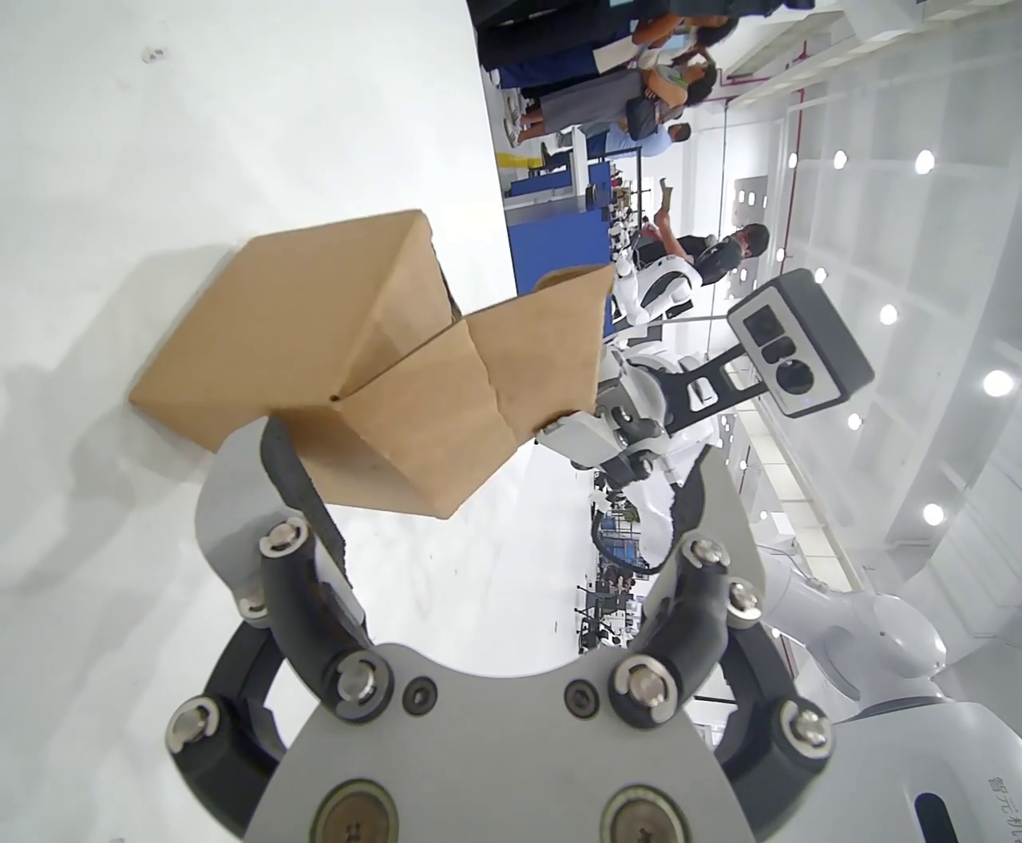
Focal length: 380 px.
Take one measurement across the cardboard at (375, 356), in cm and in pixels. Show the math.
Actual span: about 14.6 cm
Opposite edges: (194, 304), (565, 412)
Span in pixels = sqrt((565 - 194)^2 + (412 - 304)^2) = 386 px
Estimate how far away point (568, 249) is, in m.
1.012
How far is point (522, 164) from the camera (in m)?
3.213
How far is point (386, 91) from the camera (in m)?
0.251
